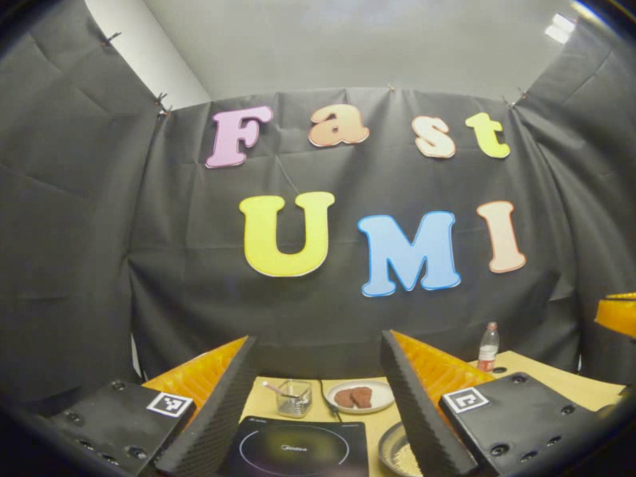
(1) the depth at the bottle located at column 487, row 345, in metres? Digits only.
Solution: 0.653
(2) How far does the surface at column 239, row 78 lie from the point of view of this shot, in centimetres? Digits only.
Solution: 218.9
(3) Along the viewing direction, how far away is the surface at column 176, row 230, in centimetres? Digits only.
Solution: 96.4
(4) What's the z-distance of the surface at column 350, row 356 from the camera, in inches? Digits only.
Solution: 34.0
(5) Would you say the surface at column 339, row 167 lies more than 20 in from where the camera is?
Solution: Yep
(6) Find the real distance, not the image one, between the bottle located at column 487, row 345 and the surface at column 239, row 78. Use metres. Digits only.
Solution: 3.190
